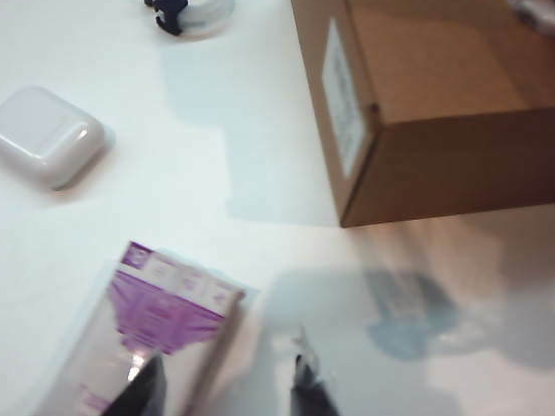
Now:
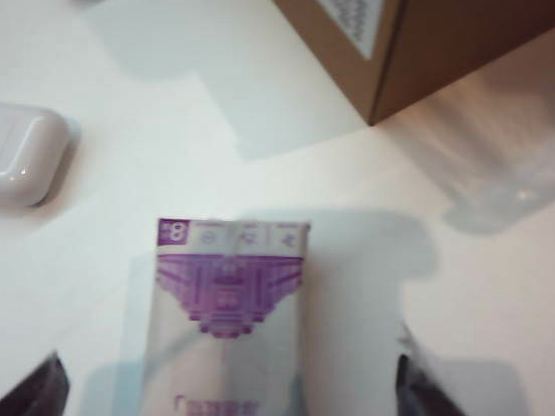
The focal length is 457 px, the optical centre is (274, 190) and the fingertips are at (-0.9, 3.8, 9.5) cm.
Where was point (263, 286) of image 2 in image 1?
[182, 327]
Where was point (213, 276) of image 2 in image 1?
[149, 303]
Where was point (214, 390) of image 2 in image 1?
[111, 392]
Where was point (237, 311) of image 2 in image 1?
[154, 339]
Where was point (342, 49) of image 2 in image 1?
[334, 161]
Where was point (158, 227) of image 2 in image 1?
[128, 247]
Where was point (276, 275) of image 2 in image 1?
[196, 323]
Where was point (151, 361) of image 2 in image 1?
[75, 352]
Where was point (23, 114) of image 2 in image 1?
[73, 115]
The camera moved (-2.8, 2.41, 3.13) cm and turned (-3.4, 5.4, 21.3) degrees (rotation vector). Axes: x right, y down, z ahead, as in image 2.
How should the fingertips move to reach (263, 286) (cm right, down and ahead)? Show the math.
Match in image 1: (182, 327)
Lens distortion: small
With the camera's turn undone = (182, 327) rotated by (3.4, -5.4, -21.3) degrees = (191, 332)
Shift in x = 191 - 263 = -72 px
Pixels from centre = 191 - 274 = -83 px
Depth = (focal length * move right - pixels from centre * move ahead) / shift = (457 * (-2.8) - (-83) * 3.13) / (-72) = (-1279.6 - (-259.79)) / (-72) = -1019.81 / (-72) = 14.2 cm
Right of the camera = (x - centre x) * depth / focal length = (263 - 274) * 14.2 / 457 = -0.3 cm
Down from the camera = (y - centre y) * depth / focal length = (286 - 190) * 14.2 / 457 = 3.0 cm
Offset = (right, down, depth) - fingertips = (-0.3, 3.0, 14.2) - (-0.9, 3.8, 9.5) = (0.6, -0.8, 4.7) cm
Would closing now pinch that exact spot? no
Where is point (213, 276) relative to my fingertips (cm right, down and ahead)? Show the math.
Match in image 1: (149, 303)
Lens distortion: small
With the camera's turn undone = (149, 303) rotated by (3.4, -5.4, -21.3) degrees = (151, 324)
Shift in x = 151 - 213 = -62 px
Pixels from centre = 151 - 274 = -123 px
Depth = (focal length * move right - pixels from centre * move ahead) / shift = (457 * (-2.8) - (-123) * 3.13) / (-62) = (-1279.6 - (-384.99)) / (-62) = -894.61 / (-62) = 14.4 cm
Right of the camera = (x - centre x) * depth / focal length = (213 - 274) * 14.4 / 457 = -1.9 cm
Down from the camera = (y - centre y) * depth / focal length = (276 - 190) * 14.4 / 457 = 2.7 cm
Offset = (right, down, depth) - fingertips = (-1.9, 2.7, 14.4) - (-0.9, 3.8, 9.5) = (-1.0, -1.1, 4.9) cm
Would closing now pinch that exact spot? no
